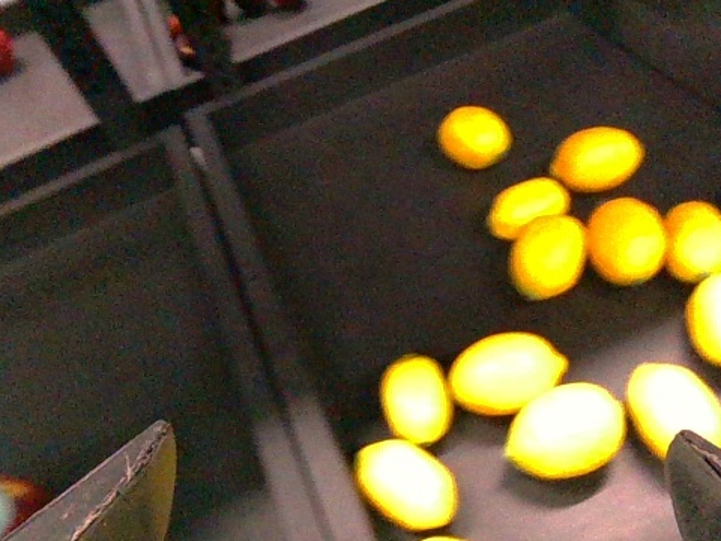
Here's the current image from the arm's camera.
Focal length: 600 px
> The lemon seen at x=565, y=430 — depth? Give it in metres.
About 0.423 m.
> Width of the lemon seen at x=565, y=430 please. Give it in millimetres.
About 63 mm.
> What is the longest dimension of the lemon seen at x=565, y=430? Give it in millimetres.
About 90 mm.
